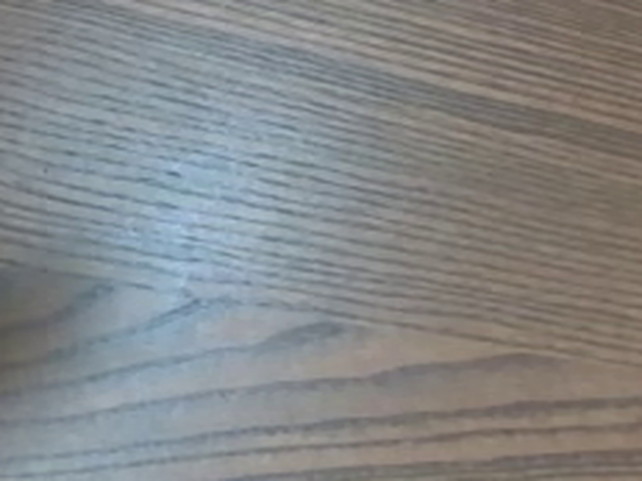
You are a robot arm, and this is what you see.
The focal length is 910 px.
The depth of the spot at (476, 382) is 34.8 cm.
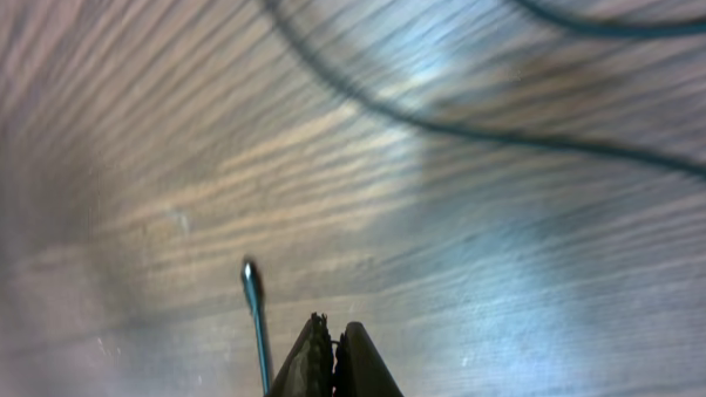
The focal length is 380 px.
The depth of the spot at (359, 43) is 15.1 cm.
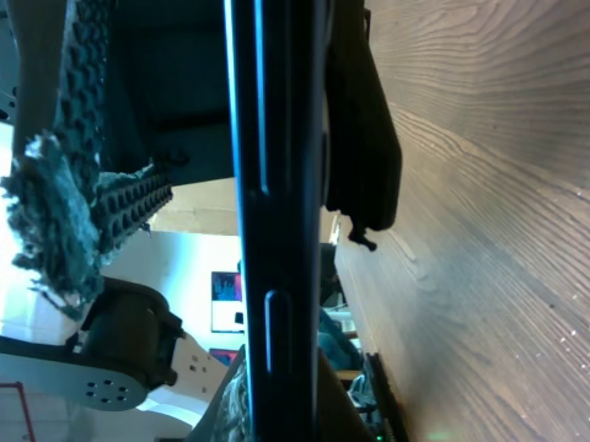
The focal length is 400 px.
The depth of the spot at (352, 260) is 80.1 cm.
